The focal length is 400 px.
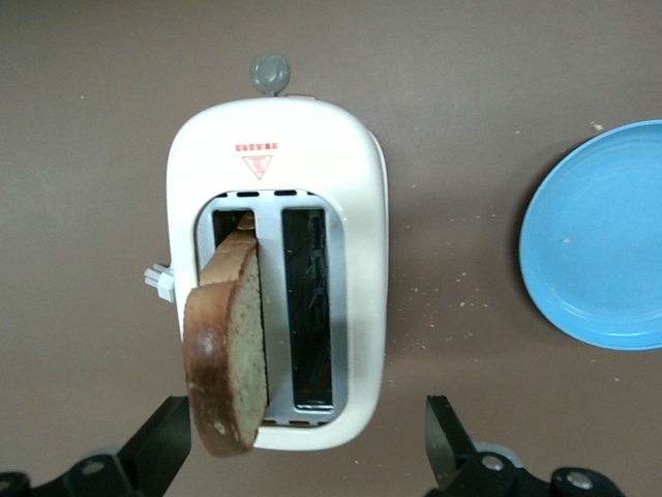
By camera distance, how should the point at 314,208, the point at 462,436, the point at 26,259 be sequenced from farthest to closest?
the point at 26,259, the point at 314,208, the point at 462,436

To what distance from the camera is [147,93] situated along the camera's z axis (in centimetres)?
37.7

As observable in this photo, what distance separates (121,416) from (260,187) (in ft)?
1.28

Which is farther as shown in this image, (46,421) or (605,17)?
(46,421)

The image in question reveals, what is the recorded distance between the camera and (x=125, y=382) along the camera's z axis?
45.1 centimetres

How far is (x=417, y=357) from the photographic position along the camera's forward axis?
16.07 inches

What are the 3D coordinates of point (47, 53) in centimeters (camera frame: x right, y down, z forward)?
(-27.4, -19.0, 37.8)

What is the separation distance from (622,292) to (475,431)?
0.20m

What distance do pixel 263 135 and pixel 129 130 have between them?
0.793ft

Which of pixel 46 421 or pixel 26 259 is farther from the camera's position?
pixel 46 421

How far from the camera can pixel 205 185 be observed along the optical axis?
0.22 metres

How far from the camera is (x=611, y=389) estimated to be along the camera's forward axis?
1.290 feet

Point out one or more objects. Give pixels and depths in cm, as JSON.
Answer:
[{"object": "bread slice", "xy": [229, 353], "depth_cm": 18.3}]

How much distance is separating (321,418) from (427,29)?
322mm

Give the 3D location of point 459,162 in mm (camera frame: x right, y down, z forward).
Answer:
(113, -82, 361)

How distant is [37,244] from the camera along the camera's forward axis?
42.4 cm

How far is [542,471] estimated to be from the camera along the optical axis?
421 millimetres

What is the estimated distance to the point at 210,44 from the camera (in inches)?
14.22
